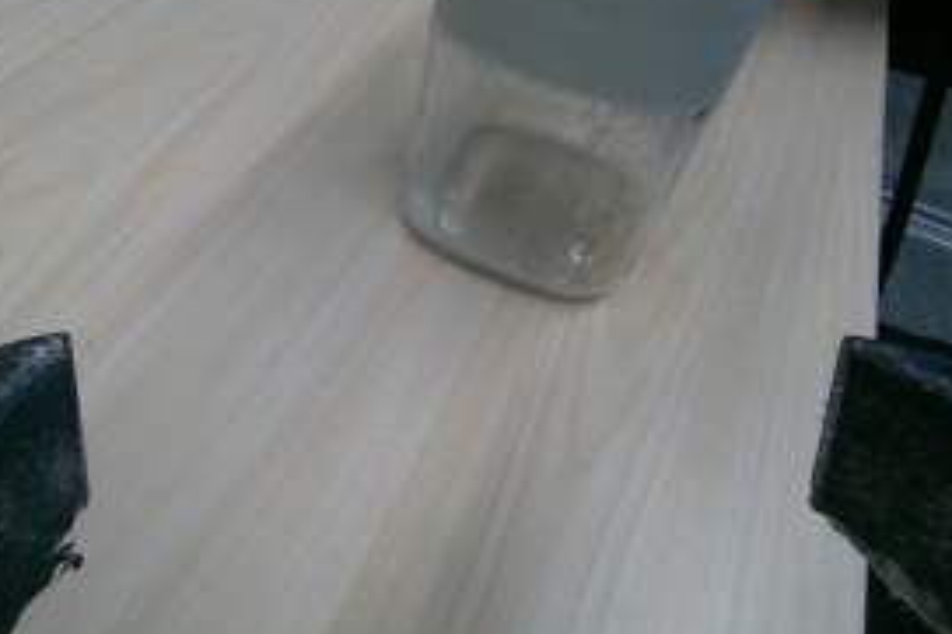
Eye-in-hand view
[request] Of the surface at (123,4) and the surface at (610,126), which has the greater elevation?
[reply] The surface at (610,126).
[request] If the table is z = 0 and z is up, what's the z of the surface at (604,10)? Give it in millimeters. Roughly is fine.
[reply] 84 mm.
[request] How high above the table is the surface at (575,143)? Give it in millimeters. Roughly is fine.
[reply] 49 mm.
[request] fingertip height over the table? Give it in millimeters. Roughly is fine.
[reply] 72 mm.
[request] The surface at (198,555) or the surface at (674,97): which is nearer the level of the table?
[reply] The surface at (198,555).
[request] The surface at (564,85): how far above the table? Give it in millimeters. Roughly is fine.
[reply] 66 mm.
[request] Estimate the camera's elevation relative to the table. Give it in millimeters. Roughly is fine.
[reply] 163 mm.
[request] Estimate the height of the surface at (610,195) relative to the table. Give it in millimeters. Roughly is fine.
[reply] 34 mm.
